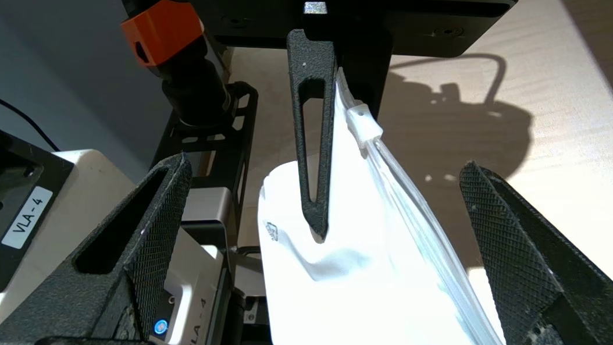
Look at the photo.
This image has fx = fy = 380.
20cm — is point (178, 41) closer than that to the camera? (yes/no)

no

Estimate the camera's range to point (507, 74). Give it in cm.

30.9cm

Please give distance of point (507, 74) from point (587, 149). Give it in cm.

8.9cm

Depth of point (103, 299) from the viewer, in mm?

67mm

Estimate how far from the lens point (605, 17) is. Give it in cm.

31.6cm

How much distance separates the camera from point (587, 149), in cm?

25.1cm

